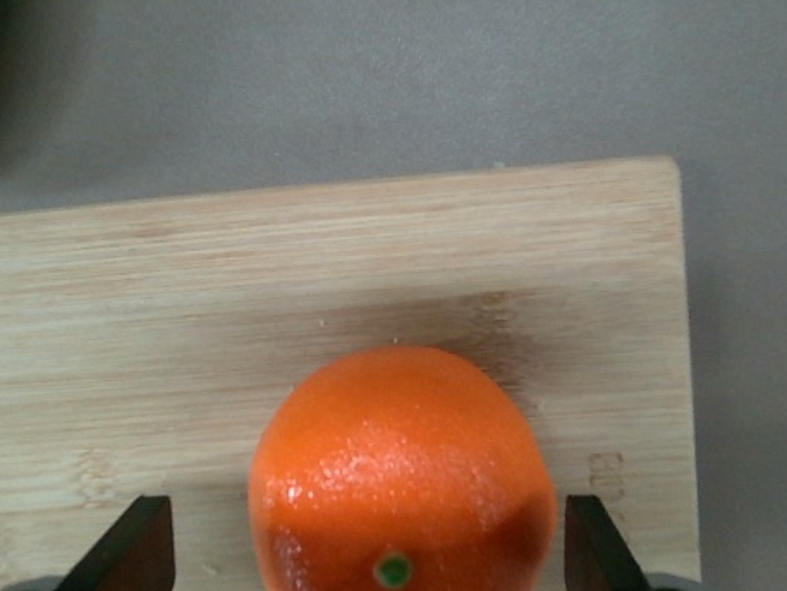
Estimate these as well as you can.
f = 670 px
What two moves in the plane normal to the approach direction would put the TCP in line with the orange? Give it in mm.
8 millimeters right; 13 millimeters up
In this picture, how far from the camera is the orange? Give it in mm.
143 millimeters
